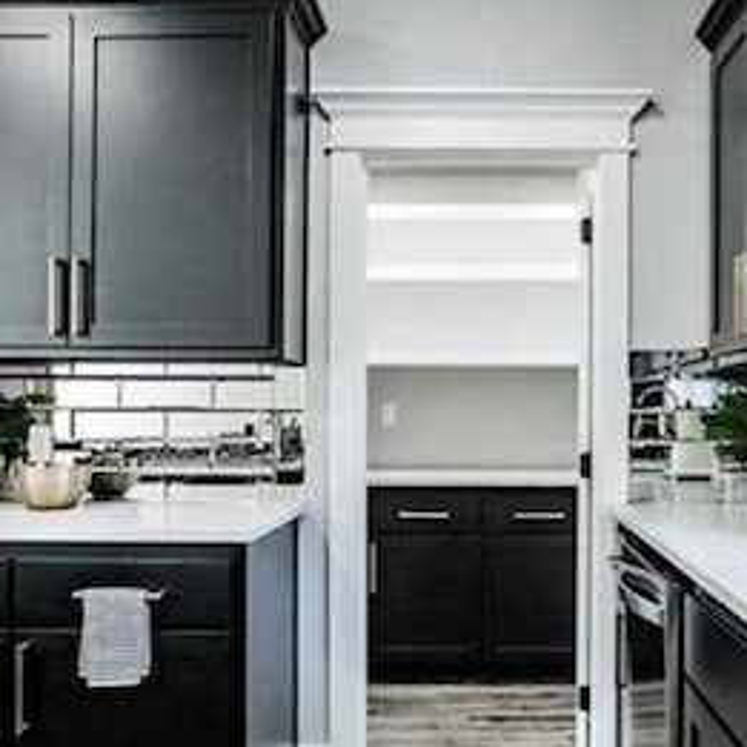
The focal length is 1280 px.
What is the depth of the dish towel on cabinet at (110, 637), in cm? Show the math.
Opposite edges: (114, 587), (114, 688)
Physical span ≈ 24.1 cm
Apparent span = 688 - 587 = 101 px
Distance = focal length × physical span / apparent span = 1280 × 24.1 / 101 = 305.4 cm
